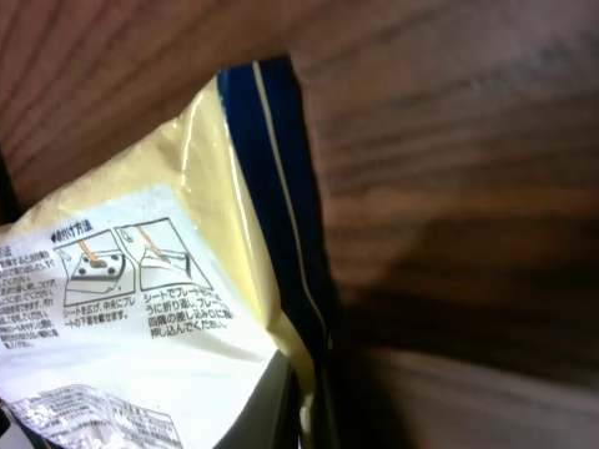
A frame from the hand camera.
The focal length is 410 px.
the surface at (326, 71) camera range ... 7cm
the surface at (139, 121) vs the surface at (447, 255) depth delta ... 4cm
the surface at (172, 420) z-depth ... 14cm
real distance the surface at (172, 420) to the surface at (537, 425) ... 11cm
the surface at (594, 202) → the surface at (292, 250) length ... 5cm
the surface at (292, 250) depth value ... 9cm
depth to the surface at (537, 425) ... 8cm
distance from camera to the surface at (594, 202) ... 5cm
